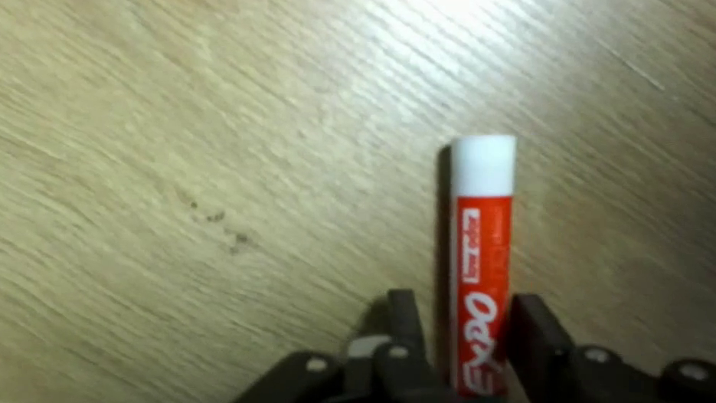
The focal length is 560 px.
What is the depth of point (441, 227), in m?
0.184
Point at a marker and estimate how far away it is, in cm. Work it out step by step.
Position in the image: (482, 269)
Endpoints: (450, 290), (508, 290)
Span in pixels = 508 − 450 = 58 px
True span ≈ 1.8 cm
Depth = focal length × true span ÷ span in pixels = 560 × 1.8 ÷ 58 = 17.4 cm
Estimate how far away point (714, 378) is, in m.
0.116
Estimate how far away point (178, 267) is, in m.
0.183
